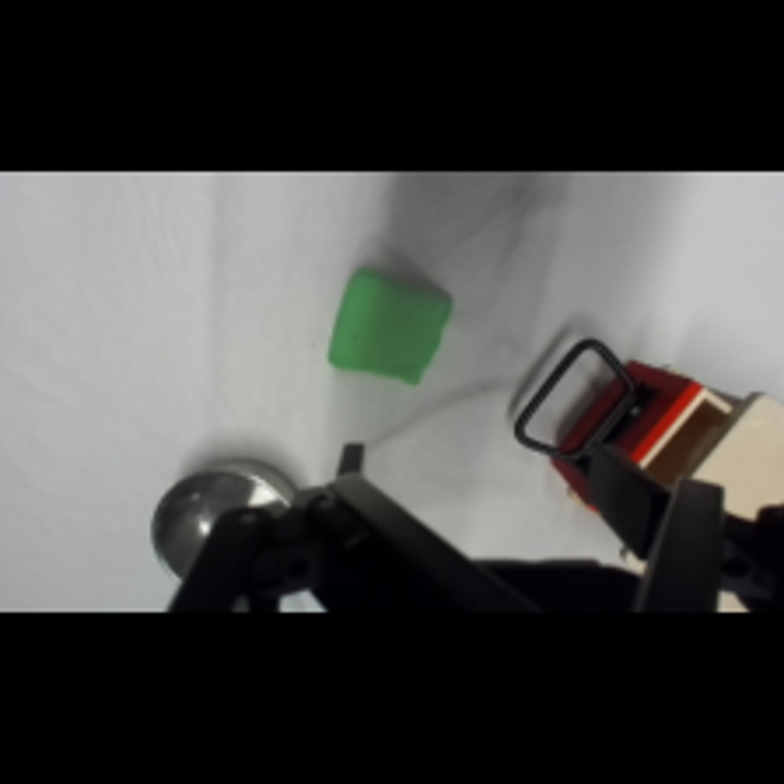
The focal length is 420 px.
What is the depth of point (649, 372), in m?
0.36
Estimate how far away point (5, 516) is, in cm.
42.8
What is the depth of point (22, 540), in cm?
43.5
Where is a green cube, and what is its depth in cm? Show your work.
Location: (386, 327)
Edges: (375, 372), (404, 285)
Size in pixels = sqrt((404 - 375)**2 + (372 - 285)**2) = 92 px
True size ~ 7.3 cm
Distance = focal length * true size / size in pixels = 420 * 7.3 / 92 = 33.3 cm
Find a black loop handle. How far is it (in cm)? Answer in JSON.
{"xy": [631, 397], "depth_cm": 36.1}
